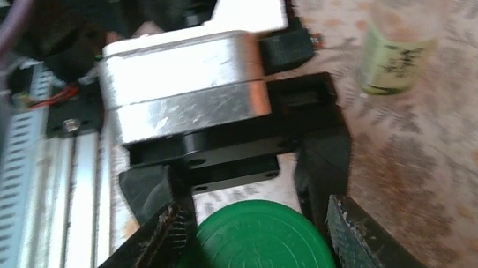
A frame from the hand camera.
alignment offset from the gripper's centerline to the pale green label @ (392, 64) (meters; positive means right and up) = [0.137, -0.046]
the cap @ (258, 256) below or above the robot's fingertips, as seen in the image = below
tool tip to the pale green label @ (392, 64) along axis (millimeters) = 241
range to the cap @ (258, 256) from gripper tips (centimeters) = 1.3
